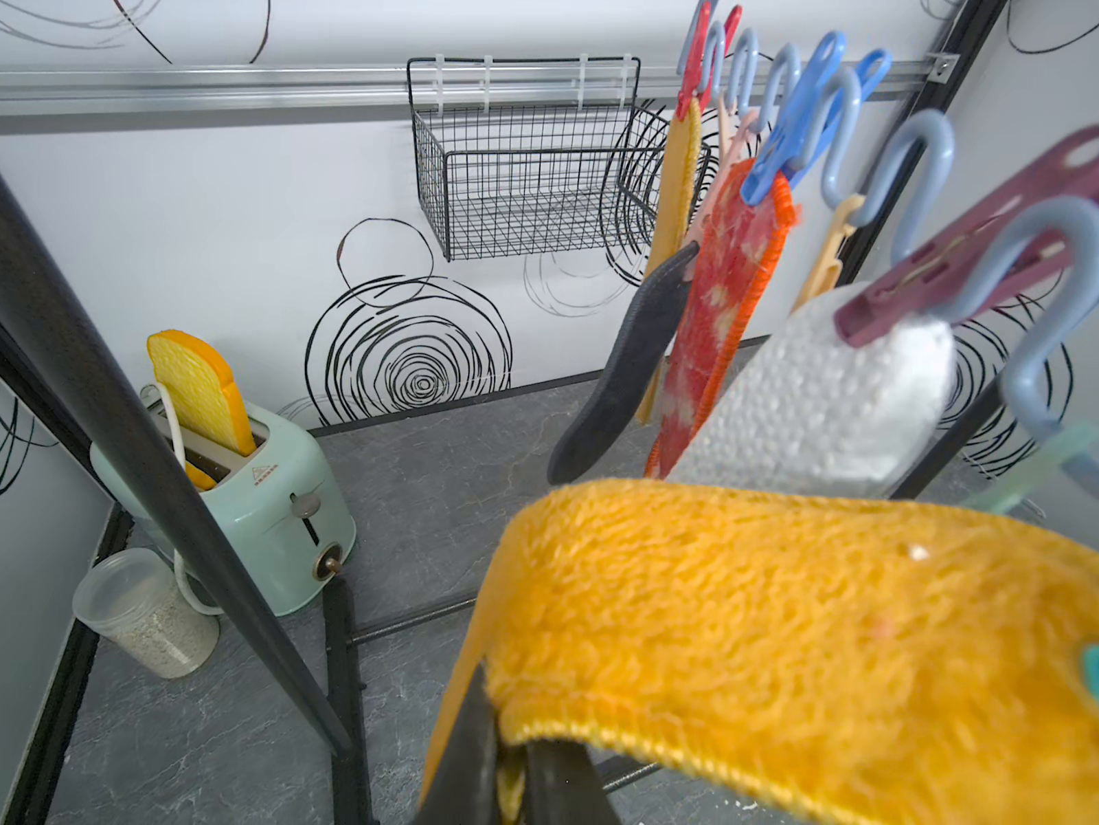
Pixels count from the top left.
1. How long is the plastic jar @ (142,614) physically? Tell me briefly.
close to 133 mm
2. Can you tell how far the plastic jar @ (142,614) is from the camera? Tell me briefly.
It's about 388 mm away.
